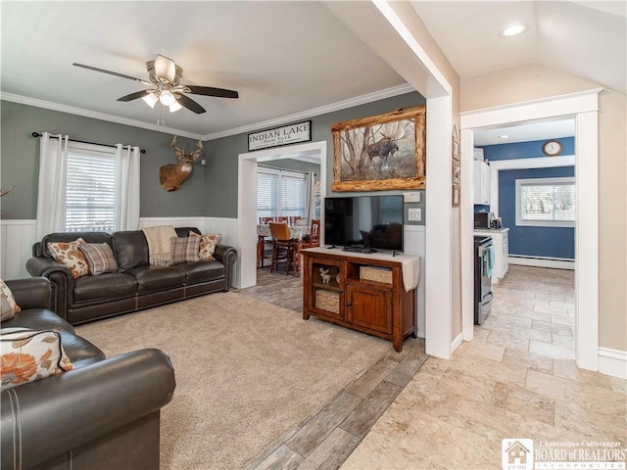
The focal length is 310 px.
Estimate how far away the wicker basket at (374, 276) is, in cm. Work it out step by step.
Edges: (359, 272), (392, 277)
Real span ≈ 32.3 cm
Span in pixels = sqrt((392 - 359)^2 + (277 - 272)^2) = 33 px
Distance from the camera = focal length * real span / span in pixels = 310 * 32.3 / 33 = 303.4 cm
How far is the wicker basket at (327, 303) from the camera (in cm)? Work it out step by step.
Edges: (315, 301), (339, 301)
Real span ≈ 26.7 cm
Span in pixels = 339 - 315 = 24 px
Distance from the camera = focal length * real span / span in pixels = 310 * 26.7 / 24 = 344.9 cm
